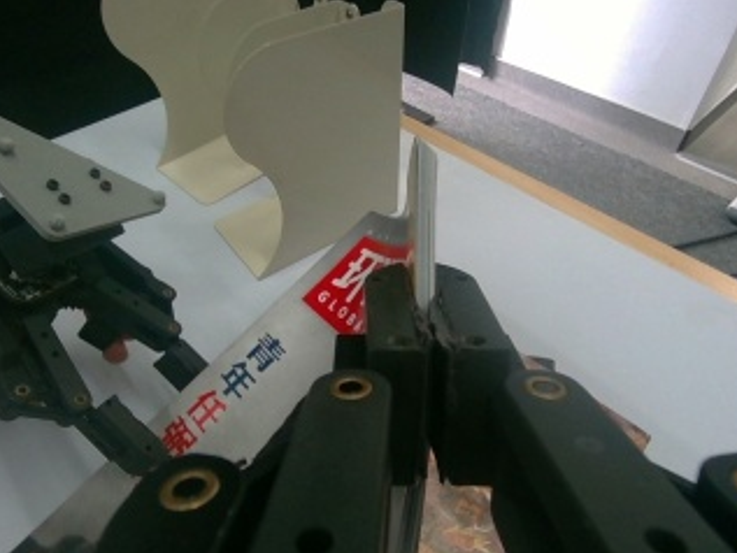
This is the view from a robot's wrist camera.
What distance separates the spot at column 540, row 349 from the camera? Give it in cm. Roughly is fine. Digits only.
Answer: 34
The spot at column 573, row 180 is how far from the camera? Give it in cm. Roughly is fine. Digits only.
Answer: 153
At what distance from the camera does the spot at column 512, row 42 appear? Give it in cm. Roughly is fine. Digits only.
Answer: 183
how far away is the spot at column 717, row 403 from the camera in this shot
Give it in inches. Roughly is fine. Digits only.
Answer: 12
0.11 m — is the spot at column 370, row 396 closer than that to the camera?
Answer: Yes.
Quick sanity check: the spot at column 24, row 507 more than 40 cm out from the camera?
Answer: No.
